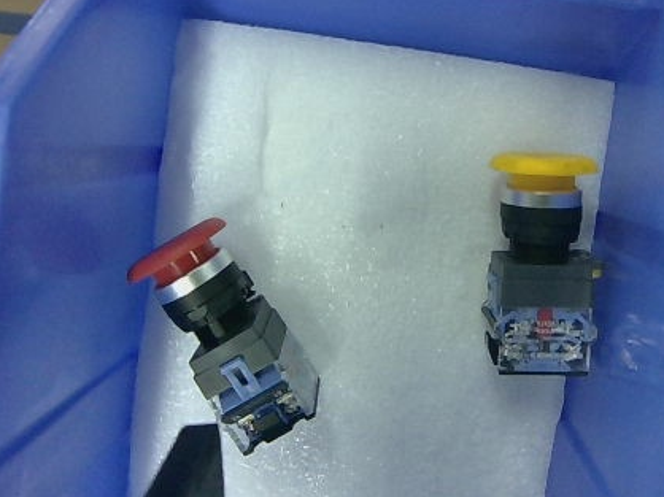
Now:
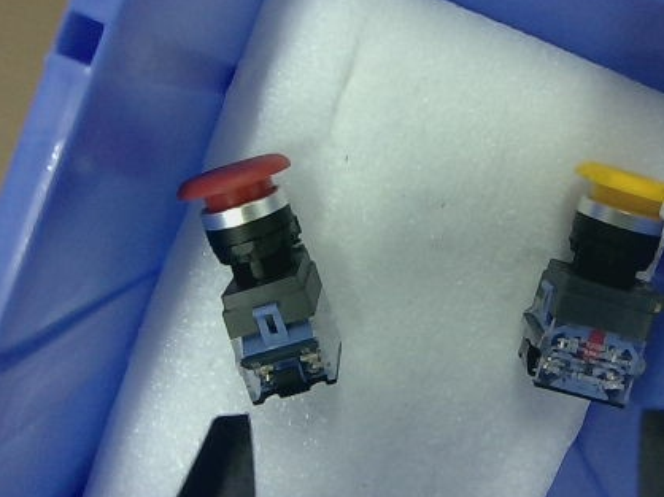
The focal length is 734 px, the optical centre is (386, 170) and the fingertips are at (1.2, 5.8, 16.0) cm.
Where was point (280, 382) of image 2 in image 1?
[263, 428]
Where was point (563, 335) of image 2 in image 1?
[513, 321]
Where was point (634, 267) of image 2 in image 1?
[565, 240]
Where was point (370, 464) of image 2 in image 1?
[376, 485]
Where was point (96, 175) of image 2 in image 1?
[40, 280]
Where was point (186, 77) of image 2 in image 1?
[108, 169]
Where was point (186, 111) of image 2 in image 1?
[120, 200]
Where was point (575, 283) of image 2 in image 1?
[512, 269]
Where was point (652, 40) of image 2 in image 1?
[531, 28]
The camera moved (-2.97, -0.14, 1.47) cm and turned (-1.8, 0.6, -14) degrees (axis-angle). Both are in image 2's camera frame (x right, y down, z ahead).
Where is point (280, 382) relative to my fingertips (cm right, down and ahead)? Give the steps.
Match in image 1: (263, 428)
Lens distortion: small
Corrected for the turn = (263, 428) rotated by (1.8, -0.6, 14) degrees = (201, 365)
Disparity in x = 201 - 280 = -79 px
Pixels from centre = 201 - 386 = -185 px
Depth = (focal length * move right - pixels from centre * move ahead) / disparity = (734 * (-2.97) - (-185) * 1.47) / (-79) = (-2179.98 - (-271.95)) / (-79) = -1908.03 / (-79) = 24.2 cm
Right of the camera = (x - centre x) * depth / focal length = (280 - 386) * 24.2 / 734 = -3.5 cm
Down from the camera = (y - centre y) * depth / focal length = (382 - 170) * 24.2 / 734 = 7.0 cm
From the fingertips = (right, down, depth) - fingertips = (-3.5, 7.0, 24.2) - (1.2, 5.8, 16.0) = (-4.7, 1.2, 8.2) cm
If I closed now, would that point be between the fingertips? no
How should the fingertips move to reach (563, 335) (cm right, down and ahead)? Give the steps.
Match in image 1: (513, 321)
Lens distortion: small
Corrected for the turn = (513, 321) rotated by (1.8, -0.6, 14) degrees = (467, 322)
Disparity in x = 467 - 563 = -96 px
Pixels from centre = 467 - 386 = 81 px
Depth = (focal length * move right - pixels from centre * move ahead) / disparity = (734 * (-2.97) - 81 * 1.47) / (-96) = (-2179.98 - 119.07) / (-96) = -2299.05 / (-96) = 23.9 cm
Right of the camera = (x - centre x) * depth / focal length = (563 - 386) * 23.9 / 734 = 5.8 cm
Down from the camera = (y - centre y) * depth / focal length = (335 - 170) * 23.9 / 734 = 5.4 cm
From the fingertips = (right, down, depth) - fingertips = (5.8, 5.4, 23.9) - (1.2, 5.8, 16.0) = (4.6, -0.4, 7.9) cm
If I closed now, would that point be between the fingertips? no
